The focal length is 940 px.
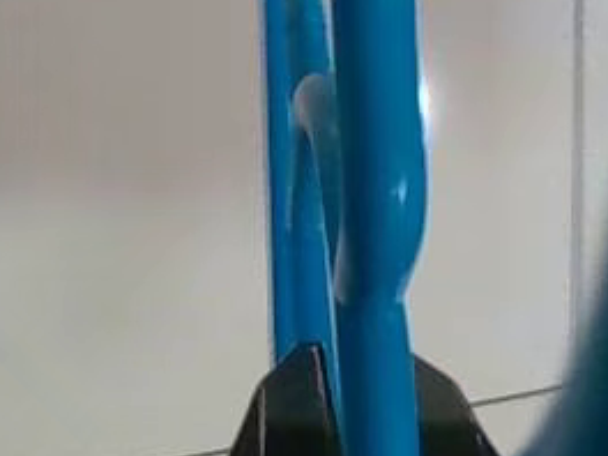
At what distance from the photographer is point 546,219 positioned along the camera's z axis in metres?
0.746

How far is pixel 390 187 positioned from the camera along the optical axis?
6.5 cm

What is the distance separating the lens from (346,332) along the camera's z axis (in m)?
0.069

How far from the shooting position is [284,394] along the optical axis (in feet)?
0.275

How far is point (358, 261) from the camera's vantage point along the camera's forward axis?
0.067 metres

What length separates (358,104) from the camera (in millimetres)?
64

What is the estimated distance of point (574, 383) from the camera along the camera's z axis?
6.7 centimetres
